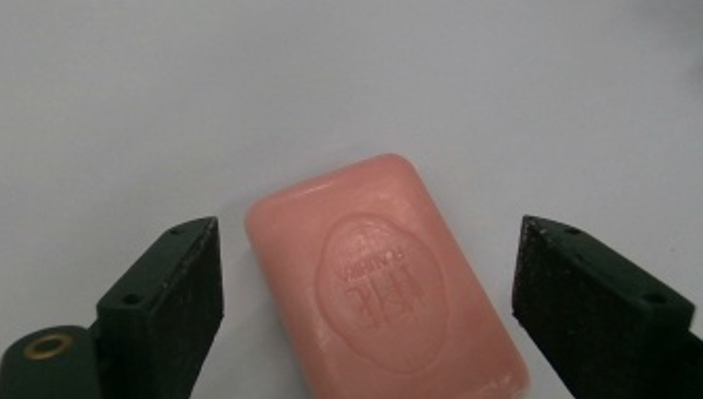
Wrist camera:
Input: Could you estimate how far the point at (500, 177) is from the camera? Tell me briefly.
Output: The camera is 0.168 meters from the point at (500, 177).
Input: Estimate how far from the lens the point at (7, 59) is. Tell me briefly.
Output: About 0.172 meters from the camera.
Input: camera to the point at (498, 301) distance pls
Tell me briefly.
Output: Around 0.149 meters.
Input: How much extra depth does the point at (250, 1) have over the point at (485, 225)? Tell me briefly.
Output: I'd say 0.034 meters.
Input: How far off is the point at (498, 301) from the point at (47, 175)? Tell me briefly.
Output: Estimated: 0.160 meters.
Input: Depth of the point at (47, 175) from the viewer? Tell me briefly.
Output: Maybe 0.154 meters.
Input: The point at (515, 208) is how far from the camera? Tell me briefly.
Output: The depth is 0.163 meters.
